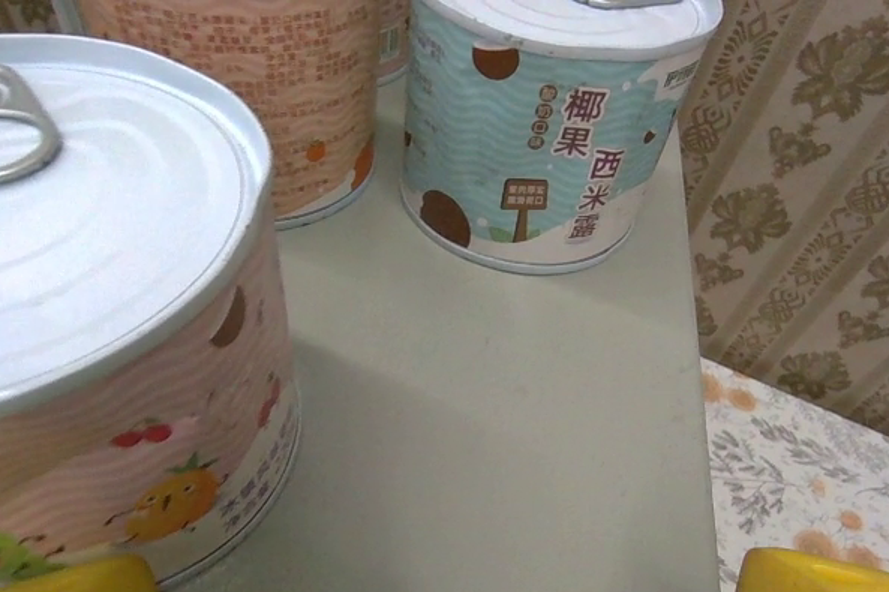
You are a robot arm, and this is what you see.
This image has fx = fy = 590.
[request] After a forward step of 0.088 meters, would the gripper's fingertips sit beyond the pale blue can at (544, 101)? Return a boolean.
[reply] true
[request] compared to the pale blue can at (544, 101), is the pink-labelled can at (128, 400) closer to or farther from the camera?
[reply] closer
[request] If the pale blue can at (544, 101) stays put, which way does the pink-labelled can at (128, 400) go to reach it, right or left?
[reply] right
